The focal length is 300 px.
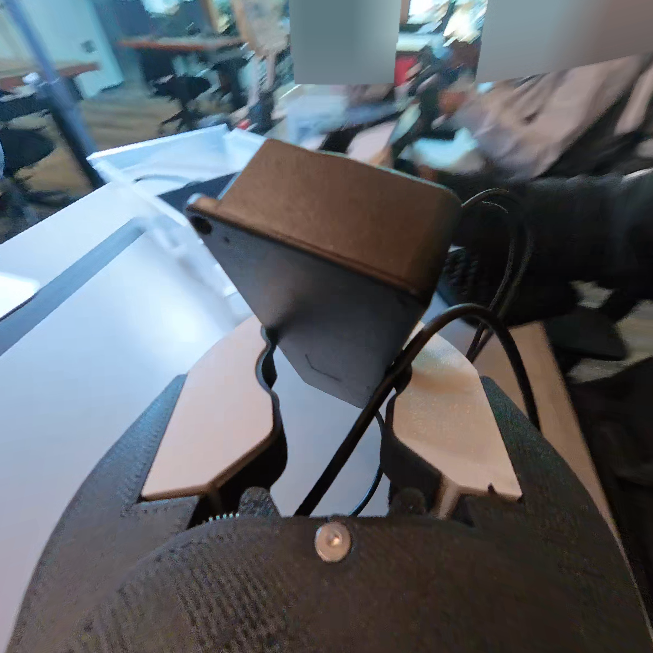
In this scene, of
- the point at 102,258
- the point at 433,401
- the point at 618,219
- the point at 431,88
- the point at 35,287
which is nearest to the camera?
the point at 433,401

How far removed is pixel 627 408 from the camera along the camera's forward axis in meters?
0.244

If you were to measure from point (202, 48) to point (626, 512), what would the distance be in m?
3.456

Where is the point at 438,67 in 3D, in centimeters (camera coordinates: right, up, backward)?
(20.3, 46.0, -54.6)

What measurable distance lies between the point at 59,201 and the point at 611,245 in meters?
2.838

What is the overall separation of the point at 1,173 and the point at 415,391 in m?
2.472

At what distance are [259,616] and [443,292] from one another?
0.353 metres

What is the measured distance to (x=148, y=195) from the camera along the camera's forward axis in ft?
1.123

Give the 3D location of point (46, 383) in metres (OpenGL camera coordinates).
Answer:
(-0.268, -0.056, -0.293)

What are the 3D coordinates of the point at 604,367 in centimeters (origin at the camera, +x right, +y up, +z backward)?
(38.8, -5.8, -40.1)

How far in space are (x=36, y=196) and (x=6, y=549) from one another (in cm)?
249.4

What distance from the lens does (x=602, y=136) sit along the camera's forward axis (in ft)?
2.407

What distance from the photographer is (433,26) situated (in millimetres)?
2984

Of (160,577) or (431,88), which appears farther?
(431,88)

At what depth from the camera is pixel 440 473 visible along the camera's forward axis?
0.205 ft

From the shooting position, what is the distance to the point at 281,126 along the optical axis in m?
0.920

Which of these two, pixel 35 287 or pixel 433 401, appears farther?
pixel 35 287

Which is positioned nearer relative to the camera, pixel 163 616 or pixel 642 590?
pixel 163 616

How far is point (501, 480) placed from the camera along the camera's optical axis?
6.1cm

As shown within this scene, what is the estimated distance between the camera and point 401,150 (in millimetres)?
193

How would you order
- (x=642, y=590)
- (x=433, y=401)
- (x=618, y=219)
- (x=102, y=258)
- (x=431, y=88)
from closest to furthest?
1. (x=433, y=401)
2. (x=642, y=590)
3. (x=618, y=219)
4. (x=102, y=258)
5. (x=431, y=88)

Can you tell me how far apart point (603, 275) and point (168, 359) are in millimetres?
481

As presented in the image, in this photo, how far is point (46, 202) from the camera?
1.933 metres
